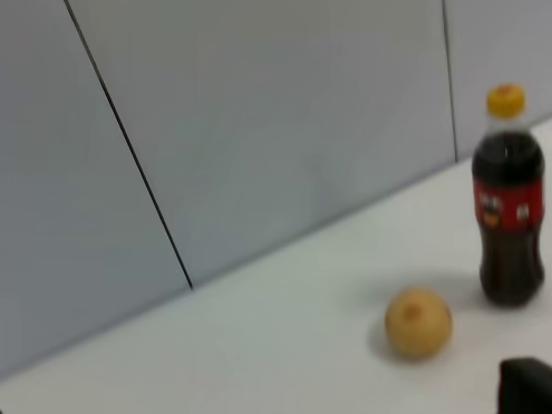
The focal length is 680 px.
Prompt: From this vantage point, how far off is the wall at pixel [226, 95] in mm? Answer in a sentence.
Response: The depth at the wall at pixel [226, 95] is 648 millimetres.

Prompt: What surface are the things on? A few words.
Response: A plain white surface

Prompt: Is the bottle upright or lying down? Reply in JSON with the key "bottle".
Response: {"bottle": "upright"}

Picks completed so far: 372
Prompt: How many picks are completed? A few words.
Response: 372 picks

Prompt: I'd like to know which is nearer the camera: the point at [143, 388] or the point at [428, 210]. Answer in a sentence.
Response: Of the point at [428, 210] and the point at [143, 388], the one nearer the lens is the point at [143, 388].

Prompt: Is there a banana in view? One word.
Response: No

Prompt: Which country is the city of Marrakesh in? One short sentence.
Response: Marrakesh is in Morocco.

